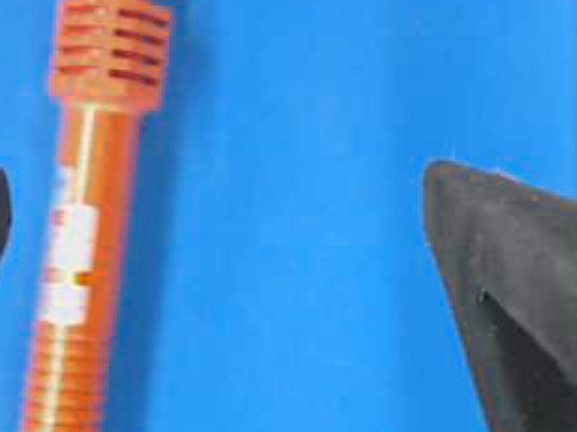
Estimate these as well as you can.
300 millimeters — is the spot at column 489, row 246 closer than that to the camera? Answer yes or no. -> yes
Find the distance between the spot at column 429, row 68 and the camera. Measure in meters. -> 0.279 meters
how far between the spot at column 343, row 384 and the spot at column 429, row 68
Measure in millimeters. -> 74 millimeters
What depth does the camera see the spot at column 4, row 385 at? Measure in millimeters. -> 263 millimeters
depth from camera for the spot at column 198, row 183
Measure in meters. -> 0.272 meters
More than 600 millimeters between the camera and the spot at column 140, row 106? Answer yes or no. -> no
